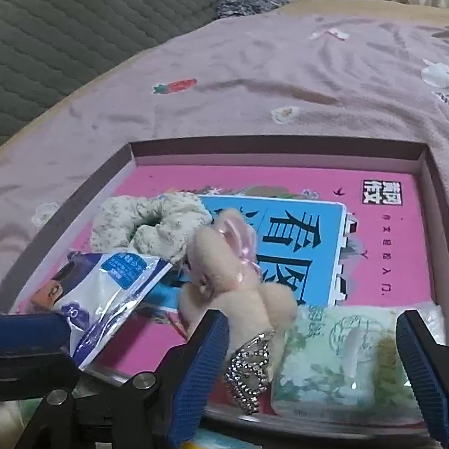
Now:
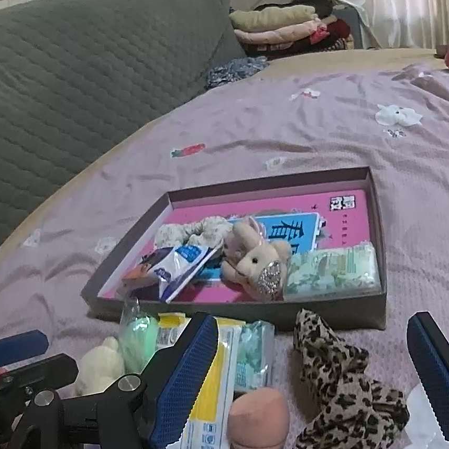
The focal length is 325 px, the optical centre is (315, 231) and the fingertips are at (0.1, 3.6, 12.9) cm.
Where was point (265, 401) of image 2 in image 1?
out of view
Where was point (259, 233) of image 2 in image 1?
[241, 251]
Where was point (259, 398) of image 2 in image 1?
out of view
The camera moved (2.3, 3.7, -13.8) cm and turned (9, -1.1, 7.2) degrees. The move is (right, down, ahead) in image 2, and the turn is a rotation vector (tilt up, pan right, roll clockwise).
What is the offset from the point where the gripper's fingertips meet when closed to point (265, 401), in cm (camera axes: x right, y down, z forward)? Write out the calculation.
In image 1: out of view, so can't triangulate
Depth by eye: about 16.9 cm
Right of the camera: about -2.9 cm
Down from the camera: about 9.9 cm
Offset = (right, down, depth) - fingertips = (-2.9, 9.9, 16.9) - (0.1, 3.6, 12.9) = (-3.0, 6.3, 4.0) cm
Between the fingers? no
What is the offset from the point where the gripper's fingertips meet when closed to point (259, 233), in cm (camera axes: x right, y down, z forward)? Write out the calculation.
In image 1: (241, 251)
Lens distortion: small
With the camera's turn undone = (241, 251) rotated by (-9, 1.1, -7.2) degrees = (252, 312)
Shift in y = 312 - 233 = 79 px
Pixels from centre = 312 - 231 = 81 px
Depth = (focal length * move down - pixels from centre * move ahead) / shift = (325 * 3.7 - 81 * (-13.8)) / 79 = (1202.5 - (-1117.8)) / 79 = 2320.3 / 79 = 29.4 cm
Right of the camera = (x - centre x) * depth / focal length = (259 - 315) * 29.4 / 325 = -5.1 cm
Down from the camera = (y - centre y) * depth / focal length = (233 - 231) * 29.4 / 325 = 0.2 cm
Offset = (right, down, depth) - fingertips = (-5.1, 0.2, 29.4) - (0.1, 3.6, 12.9) = (-5.2, -3.4, 16.5) cm
Between the fingers? no
